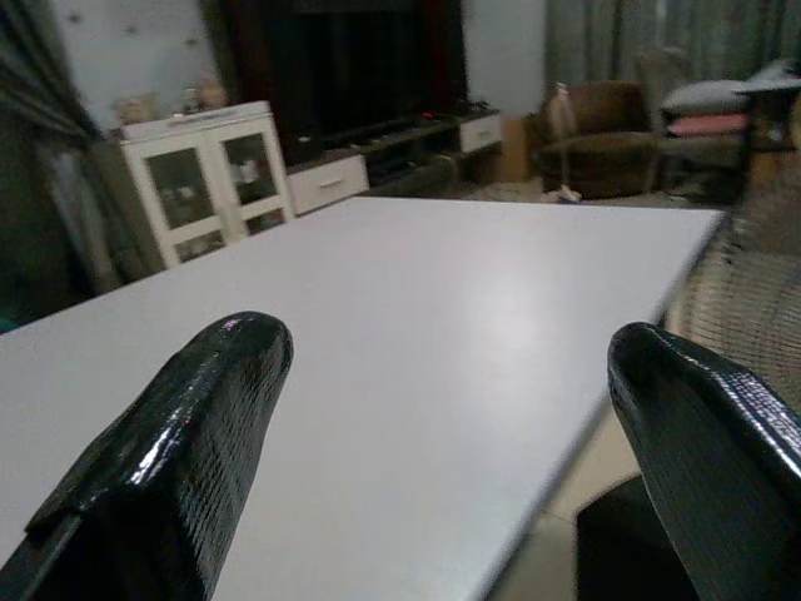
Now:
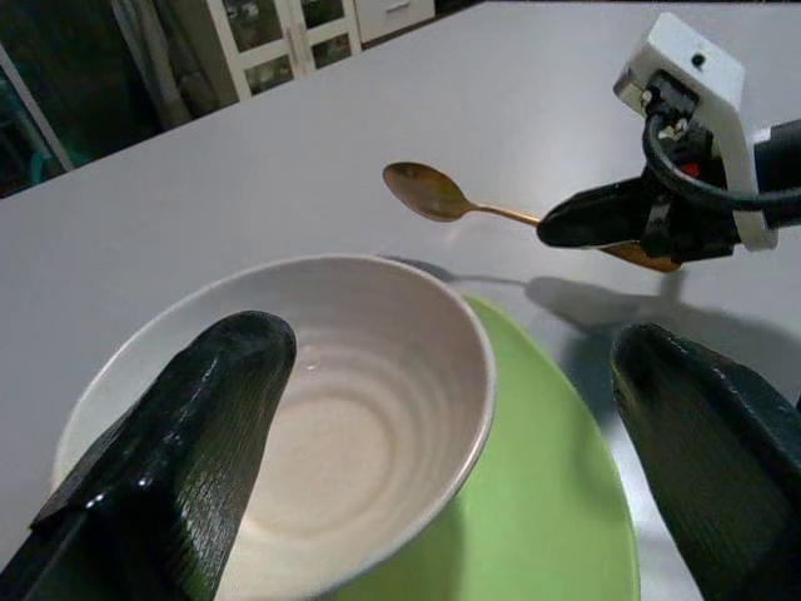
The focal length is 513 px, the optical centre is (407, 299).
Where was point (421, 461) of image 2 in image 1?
out of view
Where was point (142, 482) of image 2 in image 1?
on the gripper
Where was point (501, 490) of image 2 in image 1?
out of view
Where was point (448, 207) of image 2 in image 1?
hidden
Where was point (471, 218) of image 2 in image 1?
hidden
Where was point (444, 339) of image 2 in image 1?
out of view
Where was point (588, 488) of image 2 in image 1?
out of view
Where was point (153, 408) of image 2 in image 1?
on the gripper
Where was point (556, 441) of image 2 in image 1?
out of view
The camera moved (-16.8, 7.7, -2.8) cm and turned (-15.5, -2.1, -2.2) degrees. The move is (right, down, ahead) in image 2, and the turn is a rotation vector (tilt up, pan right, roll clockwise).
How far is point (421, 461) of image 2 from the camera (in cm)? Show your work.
In image 1: out of view, so can't triangulate
Depth ≈ 20.7 cm
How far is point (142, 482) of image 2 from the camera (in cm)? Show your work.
In image 1: it moves with the camera, so can't triangulate
Depth ≈ 5.7 cm
